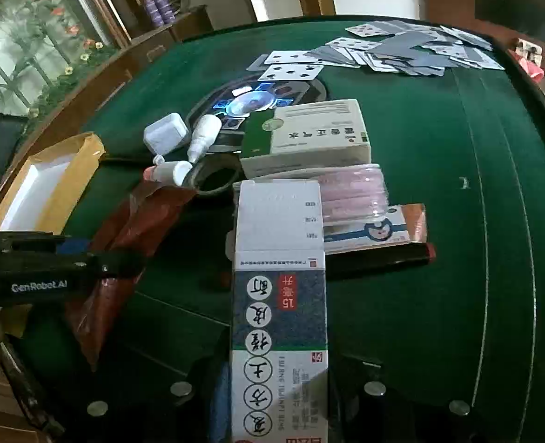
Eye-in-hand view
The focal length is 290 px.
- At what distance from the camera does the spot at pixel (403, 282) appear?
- It's roughly 17.6 centimetres from the lens.
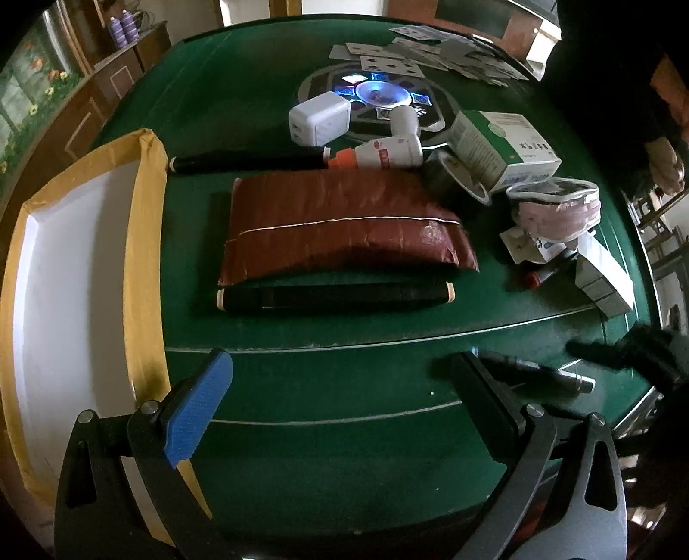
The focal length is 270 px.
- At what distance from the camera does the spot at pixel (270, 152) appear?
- It's roughly 20.2 centimetres from the lens.
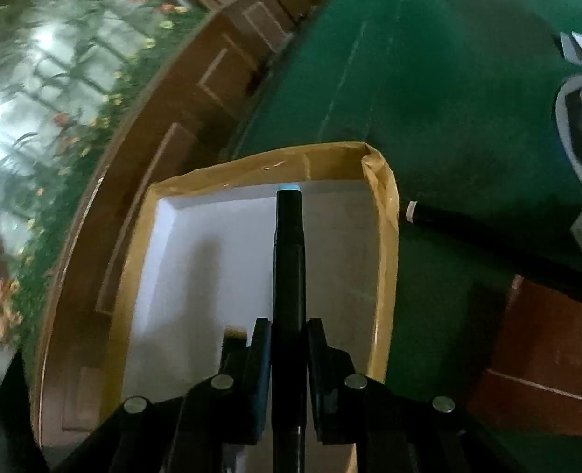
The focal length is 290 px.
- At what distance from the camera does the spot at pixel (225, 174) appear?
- It's roughly 22.5 centimetres from the lens.
